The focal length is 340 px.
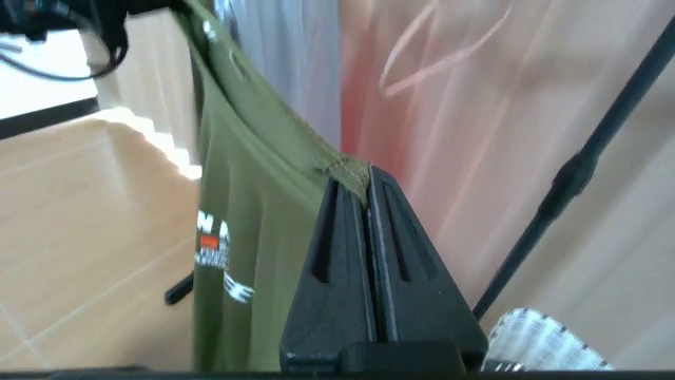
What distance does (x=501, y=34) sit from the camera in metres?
0.619

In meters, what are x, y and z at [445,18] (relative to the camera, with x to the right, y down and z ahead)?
(0.209, -0.334, 0.648)

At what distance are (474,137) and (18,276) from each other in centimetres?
139.4

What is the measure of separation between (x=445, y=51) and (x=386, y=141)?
0.838 feet

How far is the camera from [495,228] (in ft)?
2.689

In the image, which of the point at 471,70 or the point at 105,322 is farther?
the point at 105,322

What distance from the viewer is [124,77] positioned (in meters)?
1.255

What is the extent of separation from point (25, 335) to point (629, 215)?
149.7 centimetres

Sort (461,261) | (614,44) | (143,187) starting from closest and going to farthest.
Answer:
(614,44) → (461,261) → (143,187)

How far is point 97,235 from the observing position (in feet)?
3.906

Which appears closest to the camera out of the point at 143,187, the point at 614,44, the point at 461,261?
the point at 614,44

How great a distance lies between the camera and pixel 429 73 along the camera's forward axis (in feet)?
2.353

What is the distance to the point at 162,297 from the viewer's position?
104.8cm

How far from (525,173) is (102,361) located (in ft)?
3.807

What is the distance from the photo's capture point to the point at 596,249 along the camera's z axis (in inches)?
28.05

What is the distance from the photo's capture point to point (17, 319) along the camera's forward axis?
0.958 metres

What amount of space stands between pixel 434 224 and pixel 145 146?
128.4 cm

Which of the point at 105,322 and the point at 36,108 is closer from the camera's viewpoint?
the point at 105,322

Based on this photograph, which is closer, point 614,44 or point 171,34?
point 614,44

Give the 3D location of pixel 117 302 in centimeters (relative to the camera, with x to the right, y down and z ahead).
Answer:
(-66.5, 33.2, 102.1)

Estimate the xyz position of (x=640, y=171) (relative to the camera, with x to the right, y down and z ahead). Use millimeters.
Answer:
(546, -38, 604)

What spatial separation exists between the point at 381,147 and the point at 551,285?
52.4cm

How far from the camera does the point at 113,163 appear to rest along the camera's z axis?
4.842ft
